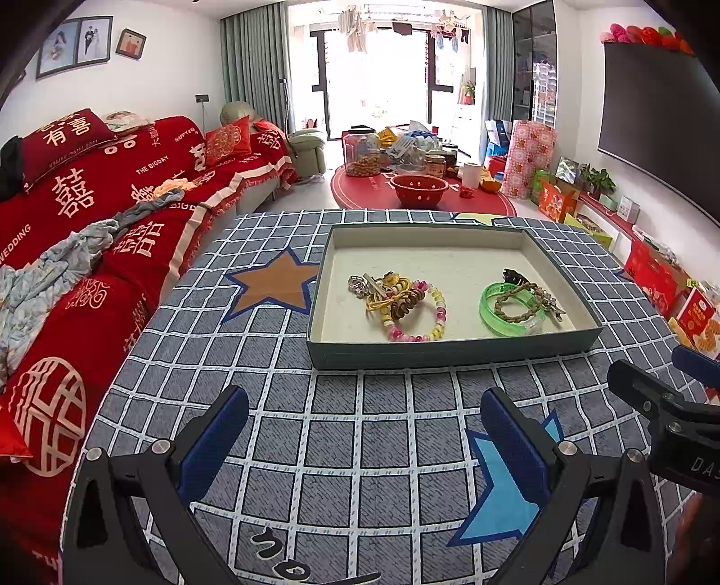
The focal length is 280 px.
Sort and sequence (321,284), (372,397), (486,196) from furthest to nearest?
(486,196)
(321,284)
(372,397)

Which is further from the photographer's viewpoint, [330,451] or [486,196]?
[486,196]

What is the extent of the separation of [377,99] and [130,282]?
4538 mm

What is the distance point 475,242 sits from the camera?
36.9 cm

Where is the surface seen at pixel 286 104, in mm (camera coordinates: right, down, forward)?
(-875, -2316, 2453)

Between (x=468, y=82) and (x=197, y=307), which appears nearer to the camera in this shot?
(x=197, y=307)

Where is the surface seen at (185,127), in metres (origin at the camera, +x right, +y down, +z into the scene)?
(-1.365, -1.387, 1.468)

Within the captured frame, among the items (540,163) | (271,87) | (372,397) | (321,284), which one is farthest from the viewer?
(271,87)

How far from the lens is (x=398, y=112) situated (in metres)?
3.704

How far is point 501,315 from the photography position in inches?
10.20

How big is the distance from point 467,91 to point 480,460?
15.788 feet

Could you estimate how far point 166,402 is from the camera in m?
0.200

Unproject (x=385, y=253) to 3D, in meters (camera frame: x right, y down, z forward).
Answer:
(0.030, -0.072, 0.361)

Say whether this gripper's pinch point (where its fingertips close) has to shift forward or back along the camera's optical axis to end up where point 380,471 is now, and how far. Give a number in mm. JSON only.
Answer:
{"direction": "forward", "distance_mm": 33}

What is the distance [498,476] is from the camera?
0.151 metres

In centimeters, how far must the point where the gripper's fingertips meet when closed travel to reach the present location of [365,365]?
9.4

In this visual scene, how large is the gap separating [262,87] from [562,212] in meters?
3.296

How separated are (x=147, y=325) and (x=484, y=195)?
107.3cm

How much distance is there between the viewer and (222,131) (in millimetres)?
1616

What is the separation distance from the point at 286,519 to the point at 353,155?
4.546 feet

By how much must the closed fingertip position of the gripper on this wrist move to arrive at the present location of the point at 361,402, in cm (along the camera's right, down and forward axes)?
(-0.1, 3.7, 7.4)

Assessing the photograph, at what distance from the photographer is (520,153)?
190.2 centimetres

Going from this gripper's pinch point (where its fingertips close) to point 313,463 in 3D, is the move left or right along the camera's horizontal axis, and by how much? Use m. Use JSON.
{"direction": "left", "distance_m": 0.034}

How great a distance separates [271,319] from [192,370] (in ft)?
0.325

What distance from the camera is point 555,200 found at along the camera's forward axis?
173.2 centimetres

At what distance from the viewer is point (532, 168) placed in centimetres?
195.2

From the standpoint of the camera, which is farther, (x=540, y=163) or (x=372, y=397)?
(x=540, y=163)
